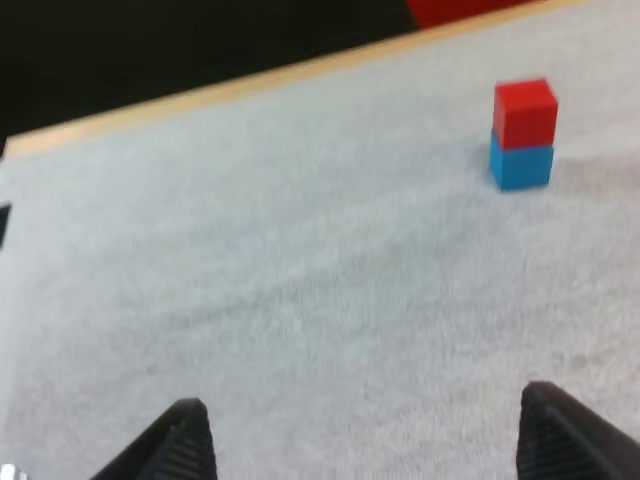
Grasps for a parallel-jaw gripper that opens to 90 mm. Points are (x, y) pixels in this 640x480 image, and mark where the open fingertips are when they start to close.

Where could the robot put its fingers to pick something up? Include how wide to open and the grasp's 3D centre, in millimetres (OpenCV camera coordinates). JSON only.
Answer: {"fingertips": [[482, 133], [563, 122]], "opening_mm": 60, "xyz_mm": [145, -94, 469]}

